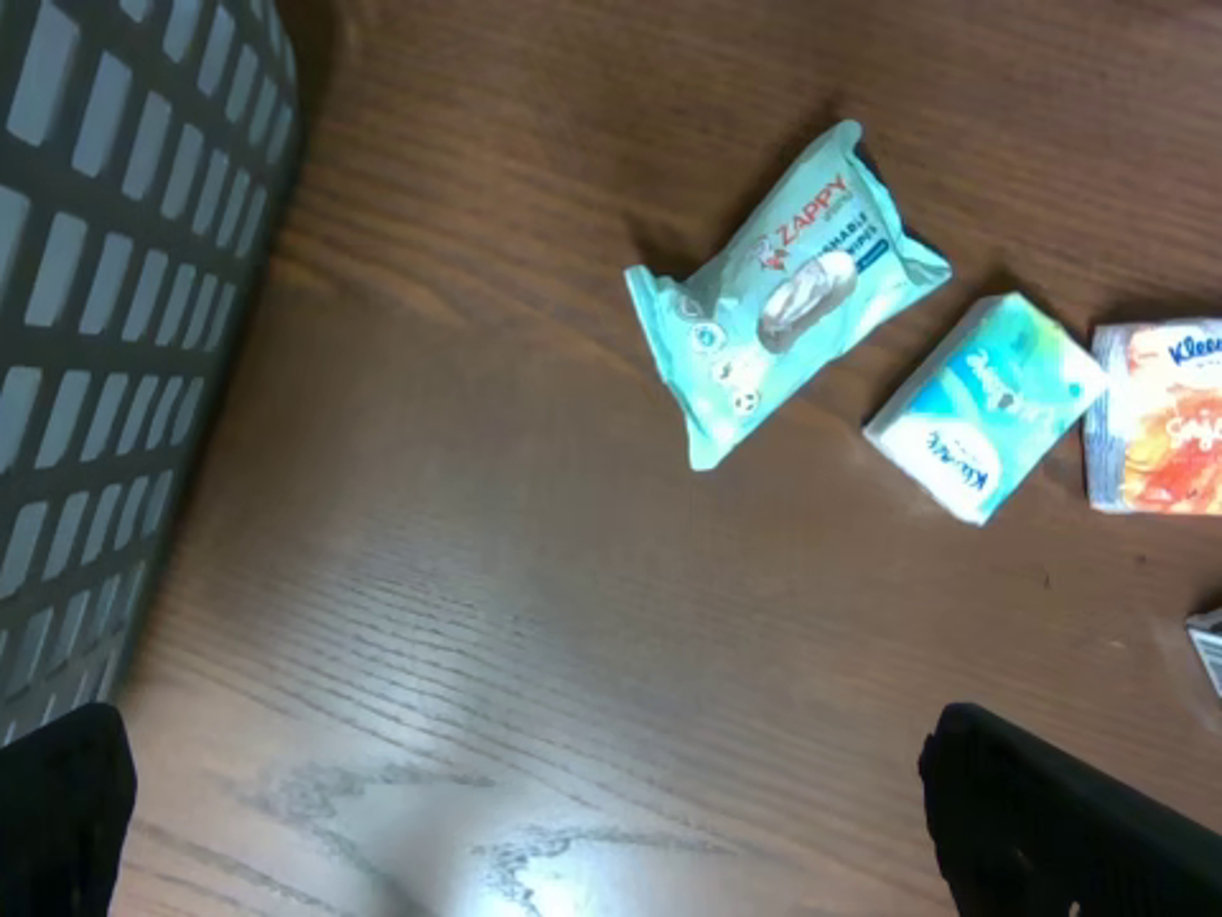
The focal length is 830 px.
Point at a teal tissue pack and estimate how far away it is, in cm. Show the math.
Pixel: (823, 268)
Edges: (660, 375), (897, 212)
Size in the image = sqrt((897 - 660)^2 + (375 - 212)^2) = 288 px
True size: about 10.4 cm
Distance = focal length * true size / size in the image = 830 * 10.4 / 288 = 30.0 cm
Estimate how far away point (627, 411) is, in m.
0.342
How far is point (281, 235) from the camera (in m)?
0.348
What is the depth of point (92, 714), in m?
0.092
